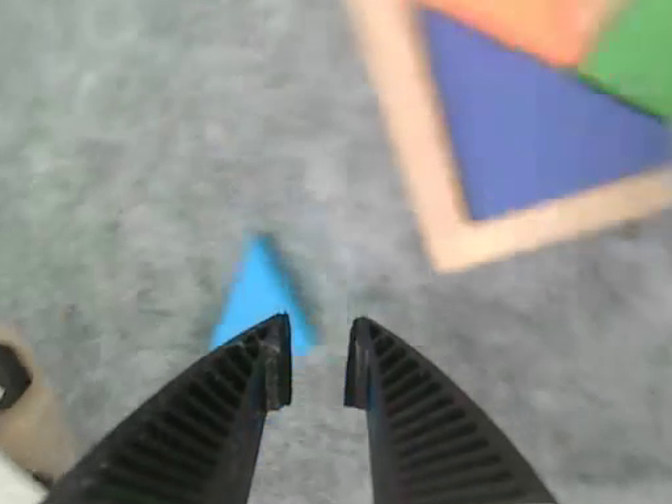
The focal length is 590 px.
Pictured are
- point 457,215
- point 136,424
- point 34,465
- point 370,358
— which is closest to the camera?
point 136,424

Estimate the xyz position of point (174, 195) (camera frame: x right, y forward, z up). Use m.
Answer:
(-0.038, 0.138, 0.013)

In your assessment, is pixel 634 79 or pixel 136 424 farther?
pixel 634 79

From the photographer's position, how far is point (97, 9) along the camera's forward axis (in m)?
0.118

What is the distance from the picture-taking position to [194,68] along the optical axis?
12.5 centimetres

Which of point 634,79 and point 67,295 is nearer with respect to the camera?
point 634,79

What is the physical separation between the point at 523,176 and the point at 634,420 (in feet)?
0.299

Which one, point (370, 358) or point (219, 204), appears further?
point (219, 204)

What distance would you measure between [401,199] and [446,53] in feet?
0.115

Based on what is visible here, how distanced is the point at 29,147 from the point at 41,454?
9.5cm

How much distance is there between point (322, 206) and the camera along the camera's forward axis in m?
0.141

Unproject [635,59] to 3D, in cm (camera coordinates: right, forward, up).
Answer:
(5.9, 11.9, 3.8)

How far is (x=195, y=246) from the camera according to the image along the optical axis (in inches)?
5.71

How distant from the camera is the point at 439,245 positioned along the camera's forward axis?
0.453 feet

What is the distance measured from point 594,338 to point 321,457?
0.084m

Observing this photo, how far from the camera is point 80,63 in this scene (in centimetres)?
12.3

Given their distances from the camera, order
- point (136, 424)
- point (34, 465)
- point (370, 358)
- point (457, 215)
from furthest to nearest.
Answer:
point (34, 465)
point (457, 215)
point (370, 358)
point (136, 424)

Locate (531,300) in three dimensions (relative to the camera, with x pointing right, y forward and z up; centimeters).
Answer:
(5.0, 15.6, -1.2)

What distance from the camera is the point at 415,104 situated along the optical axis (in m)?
0.125

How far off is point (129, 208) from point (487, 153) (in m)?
0.083

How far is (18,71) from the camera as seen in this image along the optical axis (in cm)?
12.4

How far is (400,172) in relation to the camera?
0.447 feet

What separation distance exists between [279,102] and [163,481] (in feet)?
0.262
